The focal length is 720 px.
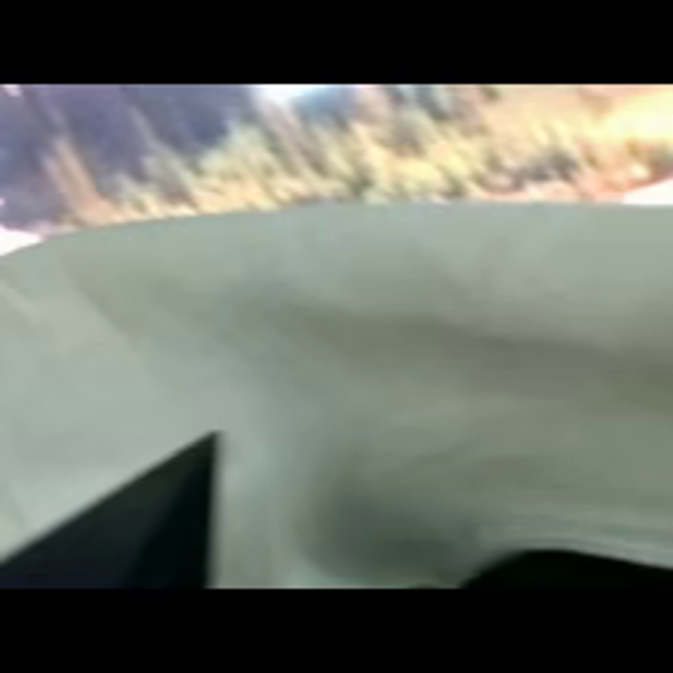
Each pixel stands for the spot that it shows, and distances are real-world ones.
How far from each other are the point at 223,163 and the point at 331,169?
0.03 meters

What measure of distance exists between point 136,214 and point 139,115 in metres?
0.03

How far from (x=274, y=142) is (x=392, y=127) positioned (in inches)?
1.41

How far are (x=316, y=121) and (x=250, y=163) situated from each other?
0.079ft

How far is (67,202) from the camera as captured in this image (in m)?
0.23

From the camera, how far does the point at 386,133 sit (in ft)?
0.72

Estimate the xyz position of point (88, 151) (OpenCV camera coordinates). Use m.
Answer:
(-0.070, -0.061, 0.225)

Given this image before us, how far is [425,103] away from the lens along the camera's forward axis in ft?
0.71

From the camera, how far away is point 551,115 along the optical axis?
214mm

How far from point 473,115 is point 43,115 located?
13.3 cm

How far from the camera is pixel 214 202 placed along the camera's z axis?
22.8cm

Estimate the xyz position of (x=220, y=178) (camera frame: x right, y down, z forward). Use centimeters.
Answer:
(-2.9, -5.3, 22.6)

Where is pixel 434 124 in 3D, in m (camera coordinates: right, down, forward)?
(0.036, -0.068, 0.218)

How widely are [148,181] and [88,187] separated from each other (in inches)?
0.80

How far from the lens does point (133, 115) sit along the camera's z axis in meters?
0.22

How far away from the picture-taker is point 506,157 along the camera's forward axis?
0.22m

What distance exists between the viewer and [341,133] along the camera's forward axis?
220mm

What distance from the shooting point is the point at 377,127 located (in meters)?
0.22
